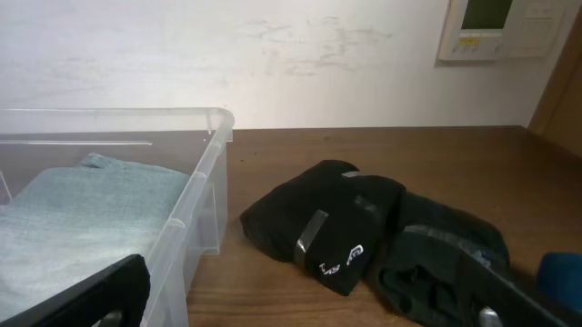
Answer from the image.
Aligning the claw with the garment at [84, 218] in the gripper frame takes 20 cm left and 10 cm down.
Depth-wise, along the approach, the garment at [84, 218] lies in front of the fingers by 16 cm.
